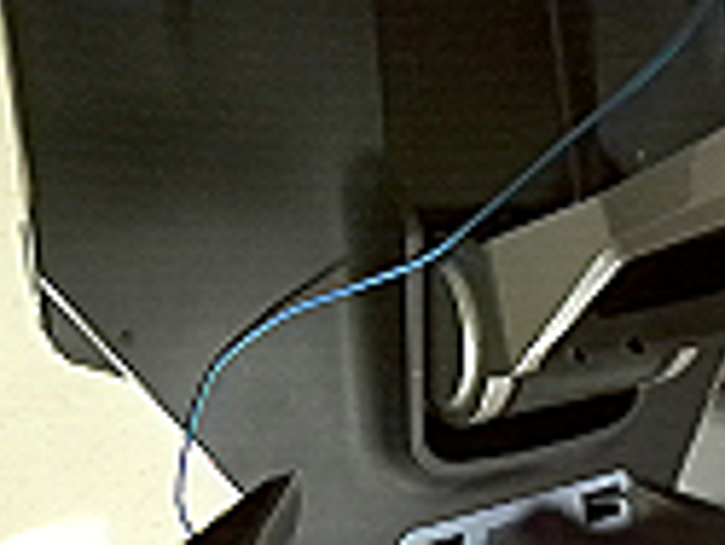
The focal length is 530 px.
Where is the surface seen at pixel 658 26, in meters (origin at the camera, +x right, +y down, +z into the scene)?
(0.257, -0.215, 0.453)

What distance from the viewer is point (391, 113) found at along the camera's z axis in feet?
1.332

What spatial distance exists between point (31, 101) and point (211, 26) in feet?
0.379

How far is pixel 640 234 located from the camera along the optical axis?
27.2cm

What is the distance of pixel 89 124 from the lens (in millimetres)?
319

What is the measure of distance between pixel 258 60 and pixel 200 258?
0.439 ft

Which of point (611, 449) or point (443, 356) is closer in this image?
point (443, 356)

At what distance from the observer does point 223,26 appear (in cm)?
33.8

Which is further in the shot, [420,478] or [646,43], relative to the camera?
[646,43]

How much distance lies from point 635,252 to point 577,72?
244 millimetres

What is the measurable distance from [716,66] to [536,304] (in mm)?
347

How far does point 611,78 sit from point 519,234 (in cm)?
22.0

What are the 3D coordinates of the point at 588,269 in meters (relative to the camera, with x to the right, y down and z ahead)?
(0.127, -0.002, 0.293)

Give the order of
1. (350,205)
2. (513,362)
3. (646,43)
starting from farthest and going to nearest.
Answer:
(646,43) > (350,205) > (513,362)

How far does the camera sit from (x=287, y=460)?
0.353 metres

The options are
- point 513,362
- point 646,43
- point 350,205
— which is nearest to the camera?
point 513,362

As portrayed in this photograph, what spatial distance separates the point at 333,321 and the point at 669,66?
1.235 feet

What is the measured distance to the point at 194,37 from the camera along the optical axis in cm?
33.4

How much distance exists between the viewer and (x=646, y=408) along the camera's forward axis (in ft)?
1.523

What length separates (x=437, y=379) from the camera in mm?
331

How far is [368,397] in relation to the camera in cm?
36.4

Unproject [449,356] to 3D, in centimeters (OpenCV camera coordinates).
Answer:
(5.4, 5.2, 32.4)

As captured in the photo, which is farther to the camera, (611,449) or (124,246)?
(611,449)
